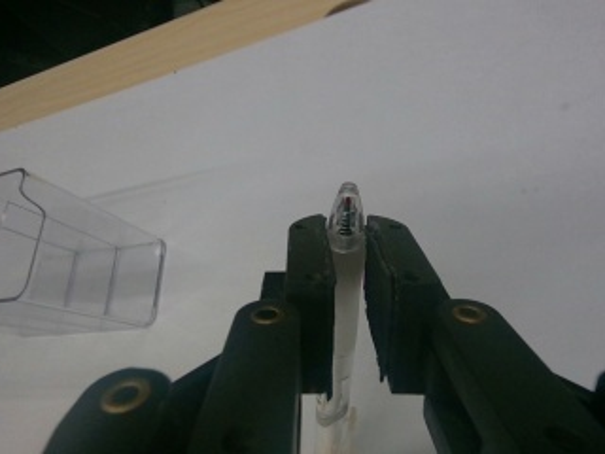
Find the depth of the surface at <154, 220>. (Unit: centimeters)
Around 29.1 cm
